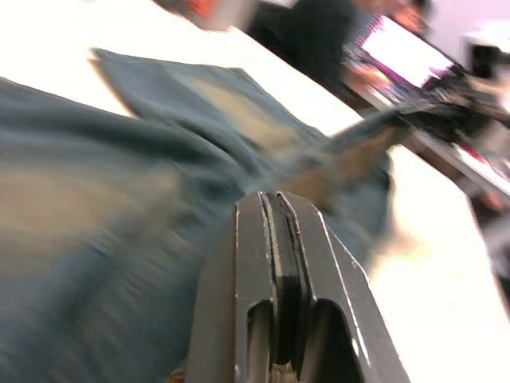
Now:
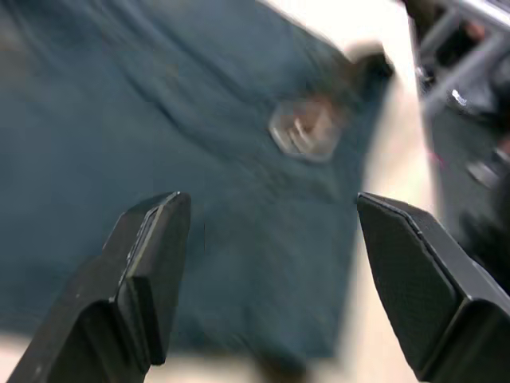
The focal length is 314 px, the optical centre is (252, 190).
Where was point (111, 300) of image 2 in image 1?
on the gripper
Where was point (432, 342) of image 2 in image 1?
on the gripper
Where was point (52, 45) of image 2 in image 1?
[201, 188]
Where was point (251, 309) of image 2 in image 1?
out of view
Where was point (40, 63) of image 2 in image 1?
[191, 207]
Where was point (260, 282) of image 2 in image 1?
out of view
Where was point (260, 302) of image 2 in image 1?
out of view
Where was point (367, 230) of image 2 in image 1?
on the gripper
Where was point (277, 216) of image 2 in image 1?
out of view
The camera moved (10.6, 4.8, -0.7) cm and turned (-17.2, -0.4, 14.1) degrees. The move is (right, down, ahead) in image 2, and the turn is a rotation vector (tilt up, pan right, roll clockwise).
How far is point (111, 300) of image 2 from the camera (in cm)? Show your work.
Same point in image 1: it moves with the camera, so can't triangulate
Estimated depth ~ 5.3 cm
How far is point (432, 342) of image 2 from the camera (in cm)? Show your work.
Same point in image 1: it moves with the camera, so can't triangulate
Estimated depth ~ 6.1 cm
